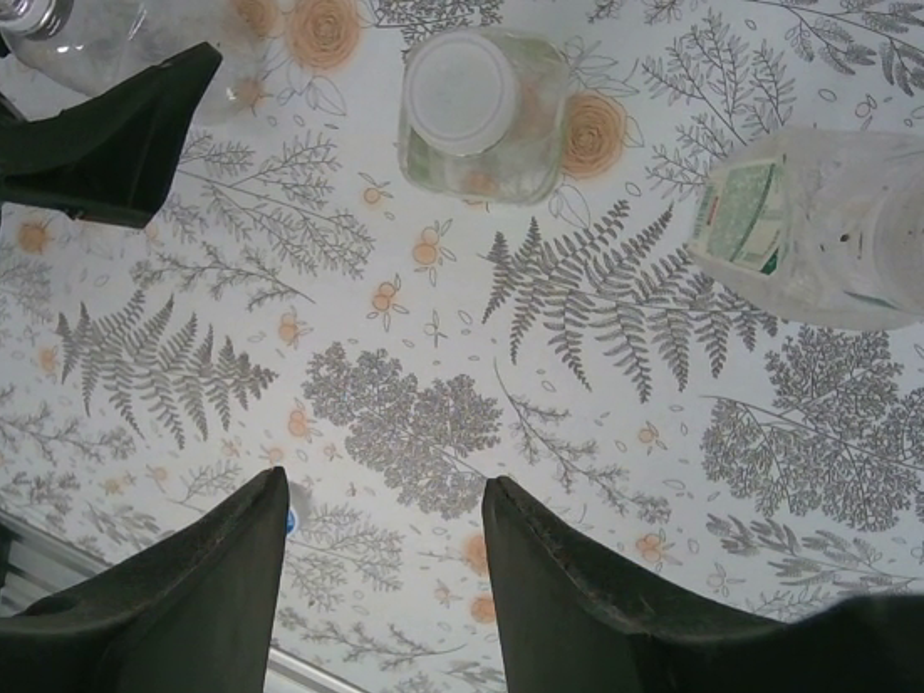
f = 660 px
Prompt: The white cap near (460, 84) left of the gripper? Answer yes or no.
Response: no

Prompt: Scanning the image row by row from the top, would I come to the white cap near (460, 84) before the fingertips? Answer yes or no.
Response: yes

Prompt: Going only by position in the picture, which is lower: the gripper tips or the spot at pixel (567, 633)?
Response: the spot at pixel (567, 633)

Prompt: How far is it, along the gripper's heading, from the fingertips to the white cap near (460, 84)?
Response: 10.9 cm

